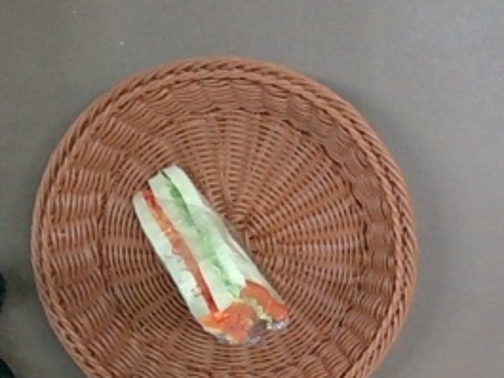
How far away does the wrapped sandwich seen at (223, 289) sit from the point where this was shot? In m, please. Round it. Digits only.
0.50
